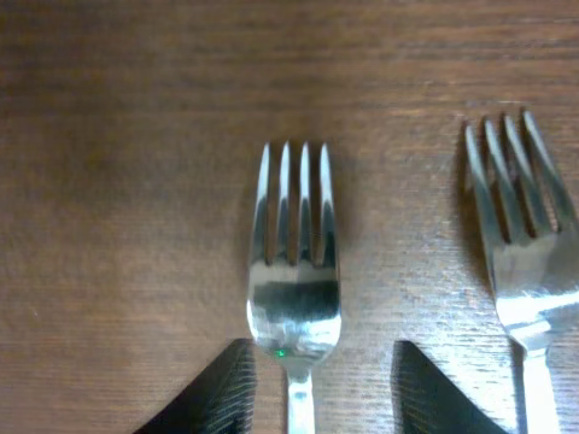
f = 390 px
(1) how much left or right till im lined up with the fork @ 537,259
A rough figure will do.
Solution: 0.06 m to the right.
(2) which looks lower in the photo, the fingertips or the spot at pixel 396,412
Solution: The spot at pixel 396,412.
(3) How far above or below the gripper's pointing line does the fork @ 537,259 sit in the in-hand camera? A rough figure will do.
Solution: 0.02 m up.
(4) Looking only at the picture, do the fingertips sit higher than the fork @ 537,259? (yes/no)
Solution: No.
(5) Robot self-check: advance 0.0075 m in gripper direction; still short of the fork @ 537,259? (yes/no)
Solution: Yes.
